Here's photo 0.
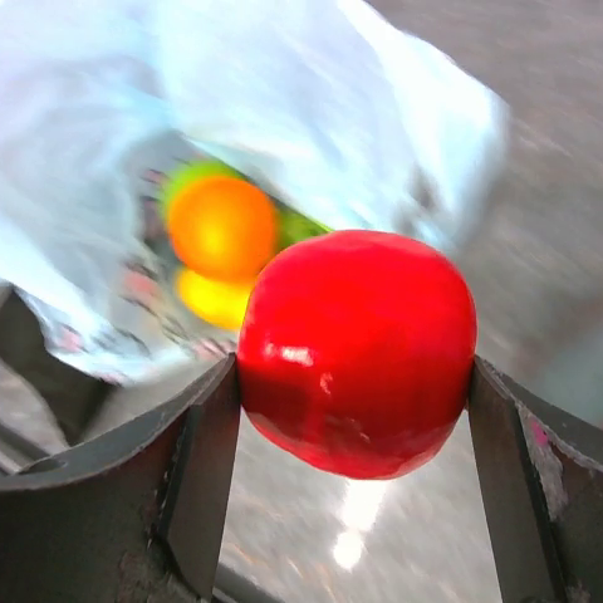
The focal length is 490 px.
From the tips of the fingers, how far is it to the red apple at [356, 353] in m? ~0.027 meters
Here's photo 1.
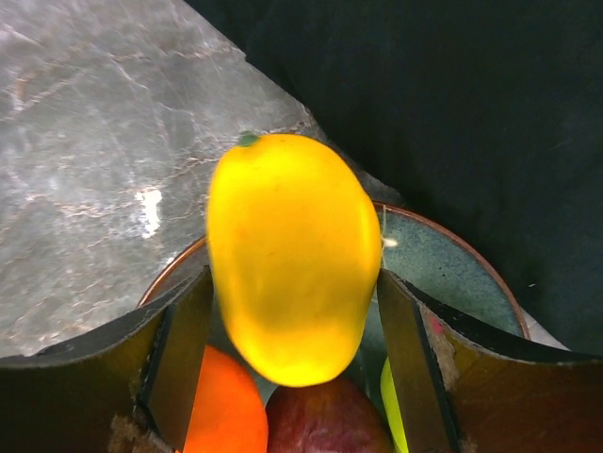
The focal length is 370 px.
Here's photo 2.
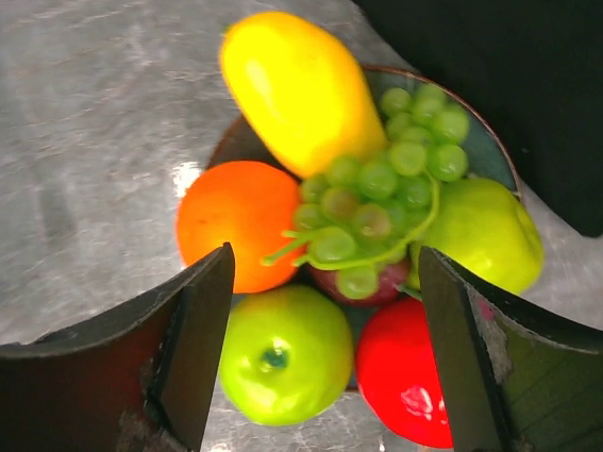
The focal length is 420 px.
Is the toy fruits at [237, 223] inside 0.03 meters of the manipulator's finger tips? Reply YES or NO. NO
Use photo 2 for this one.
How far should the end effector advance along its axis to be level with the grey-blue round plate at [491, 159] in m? ~0.105 meters
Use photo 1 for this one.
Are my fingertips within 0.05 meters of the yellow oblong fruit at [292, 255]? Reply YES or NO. YES
